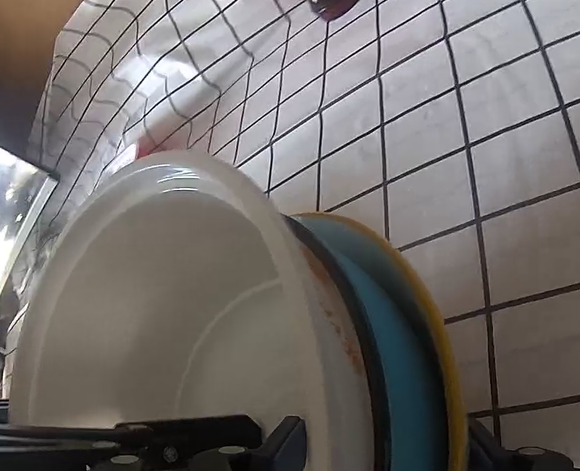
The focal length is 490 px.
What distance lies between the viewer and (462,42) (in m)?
0.236

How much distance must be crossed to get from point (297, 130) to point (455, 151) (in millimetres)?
135

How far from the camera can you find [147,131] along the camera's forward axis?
1.646ft

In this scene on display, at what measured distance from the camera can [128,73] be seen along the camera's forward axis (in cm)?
48.5

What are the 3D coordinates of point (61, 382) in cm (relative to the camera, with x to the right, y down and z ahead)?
(-8.0, 4.6, 15.0)

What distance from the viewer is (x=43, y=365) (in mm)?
148

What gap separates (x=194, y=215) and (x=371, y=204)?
0.122 m

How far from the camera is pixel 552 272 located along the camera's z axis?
0.156 meters

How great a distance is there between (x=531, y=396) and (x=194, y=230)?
12.3cm

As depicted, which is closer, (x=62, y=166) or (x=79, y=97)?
(x=79, y=97)

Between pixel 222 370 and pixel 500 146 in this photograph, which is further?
pixel 500 146

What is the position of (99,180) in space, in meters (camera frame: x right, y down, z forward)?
(-0.250, -0.078, 0.608)

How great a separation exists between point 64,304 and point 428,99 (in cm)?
19.2

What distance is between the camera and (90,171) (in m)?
0.636

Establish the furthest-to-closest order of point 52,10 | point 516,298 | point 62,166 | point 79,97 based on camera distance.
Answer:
point 62,166, point 79,97, point 52,10, point 516,298

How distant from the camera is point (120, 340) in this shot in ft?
0.516

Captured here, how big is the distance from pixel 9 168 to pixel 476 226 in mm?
537

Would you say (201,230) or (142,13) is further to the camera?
(142,13)

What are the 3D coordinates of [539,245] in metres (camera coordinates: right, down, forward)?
(0.091, 0.002, 0.165)

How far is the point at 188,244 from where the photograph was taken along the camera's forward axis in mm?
149

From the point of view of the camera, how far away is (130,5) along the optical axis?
0.464 m

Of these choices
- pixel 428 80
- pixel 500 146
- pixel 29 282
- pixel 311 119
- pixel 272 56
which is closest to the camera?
pixel 500 146
